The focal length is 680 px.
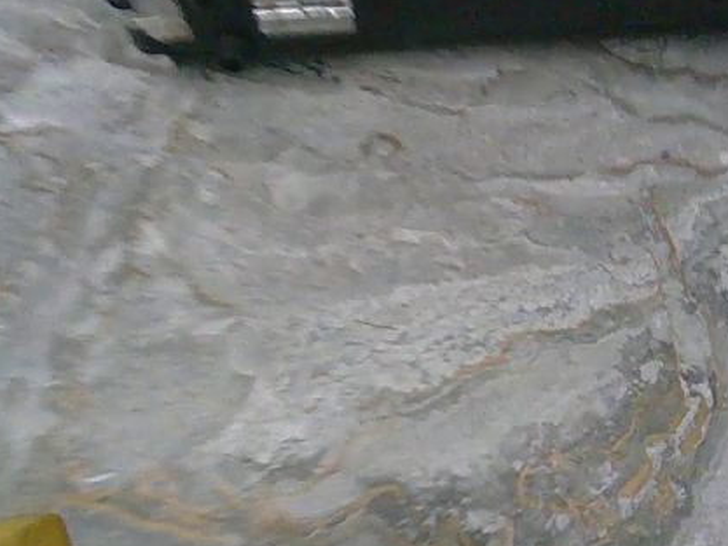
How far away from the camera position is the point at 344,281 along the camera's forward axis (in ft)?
0.756

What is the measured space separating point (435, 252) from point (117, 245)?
0.109m

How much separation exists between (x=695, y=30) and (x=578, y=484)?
169 millimetres

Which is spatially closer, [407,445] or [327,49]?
[407,445]

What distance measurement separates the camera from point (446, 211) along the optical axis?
0.779ft

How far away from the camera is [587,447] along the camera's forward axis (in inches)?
8.15

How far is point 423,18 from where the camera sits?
232 mm

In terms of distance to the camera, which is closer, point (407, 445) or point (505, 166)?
point (407, 445)

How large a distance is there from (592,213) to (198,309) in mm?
139

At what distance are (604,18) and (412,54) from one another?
7.0 cm

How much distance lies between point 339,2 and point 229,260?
3.63 inches

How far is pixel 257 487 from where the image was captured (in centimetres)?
20.9

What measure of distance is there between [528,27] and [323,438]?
0.157 m

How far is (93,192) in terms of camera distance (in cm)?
24.7

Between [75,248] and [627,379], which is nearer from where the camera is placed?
[627,379]

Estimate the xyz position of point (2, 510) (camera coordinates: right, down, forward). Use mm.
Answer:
(-110, 72, 211)

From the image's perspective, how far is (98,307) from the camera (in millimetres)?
232

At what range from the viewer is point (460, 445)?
21.0cm

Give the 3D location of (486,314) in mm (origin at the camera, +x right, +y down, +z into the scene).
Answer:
(41, 14, 224)

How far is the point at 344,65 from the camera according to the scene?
260mm

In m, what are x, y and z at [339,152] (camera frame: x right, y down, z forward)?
(-0.009, -0.043, 0.248)
